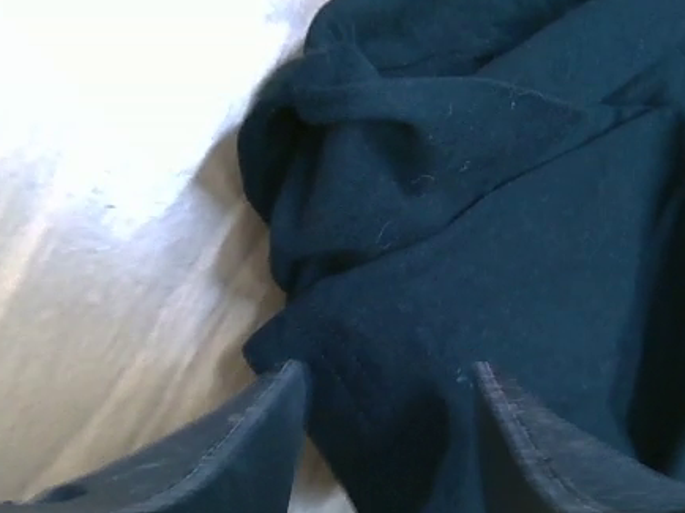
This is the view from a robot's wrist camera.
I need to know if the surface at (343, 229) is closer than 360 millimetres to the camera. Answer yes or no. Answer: Yes.
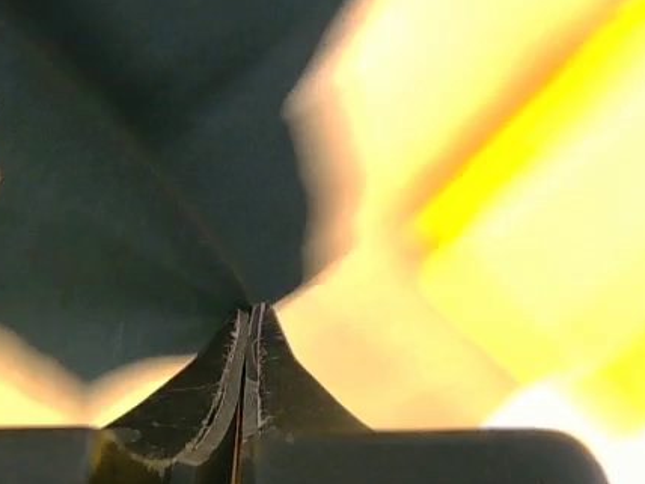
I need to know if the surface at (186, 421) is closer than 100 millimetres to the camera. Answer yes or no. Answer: Yes.
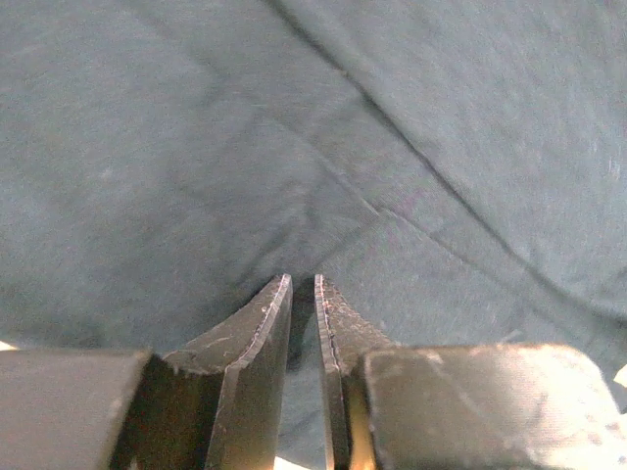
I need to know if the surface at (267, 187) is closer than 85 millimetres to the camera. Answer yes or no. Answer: No.
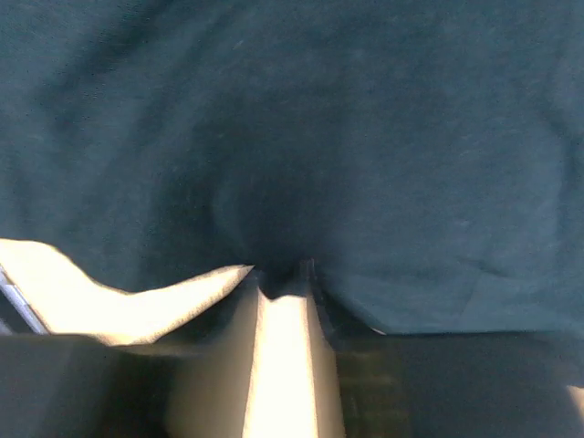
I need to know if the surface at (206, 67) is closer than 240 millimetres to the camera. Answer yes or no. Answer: Yes.
